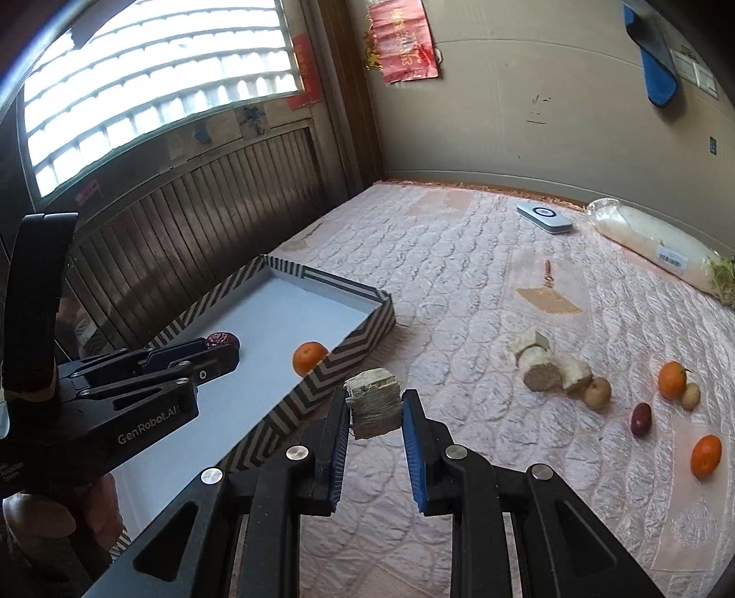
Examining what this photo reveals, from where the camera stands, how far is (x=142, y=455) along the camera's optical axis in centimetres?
20.0

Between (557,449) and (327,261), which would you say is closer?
(557,449)

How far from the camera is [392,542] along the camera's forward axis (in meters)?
0.135

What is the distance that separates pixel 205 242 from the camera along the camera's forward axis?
45.6cm

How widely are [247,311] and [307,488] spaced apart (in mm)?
308

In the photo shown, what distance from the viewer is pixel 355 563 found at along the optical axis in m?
0.127

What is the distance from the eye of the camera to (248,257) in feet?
1.816

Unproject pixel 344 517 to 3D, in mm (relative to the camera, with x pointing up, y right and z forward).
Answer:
(-122, -16, 152)

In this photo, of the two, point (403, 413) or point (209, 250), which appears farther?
point (209, 250)

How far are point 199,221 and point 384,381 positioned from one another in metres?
0.501

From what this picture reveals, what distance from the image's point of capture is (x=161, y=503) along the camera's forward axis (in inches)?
6.39

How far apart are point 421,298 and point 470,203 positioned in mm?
294

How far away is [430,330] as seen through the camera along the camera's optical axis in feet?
0.846

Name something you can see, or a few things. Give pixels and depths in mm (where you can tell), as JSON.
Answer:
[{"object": "wrapped radish", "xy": [657, 249]}, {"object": "pale cut chunk", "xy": [373, 403], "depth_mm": 114}, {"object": "small brown fruit", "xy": [690, 397]}, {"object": "red date", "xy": [640, 419]}]

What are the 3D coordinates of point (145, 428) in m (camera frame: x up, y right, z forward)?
(-0.040, -0.090, 0.081)

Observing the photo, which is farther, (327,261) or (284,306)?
(327,261)

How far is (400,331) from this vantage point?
264 mm

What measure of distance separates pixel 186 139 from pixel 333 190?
435 millimetres
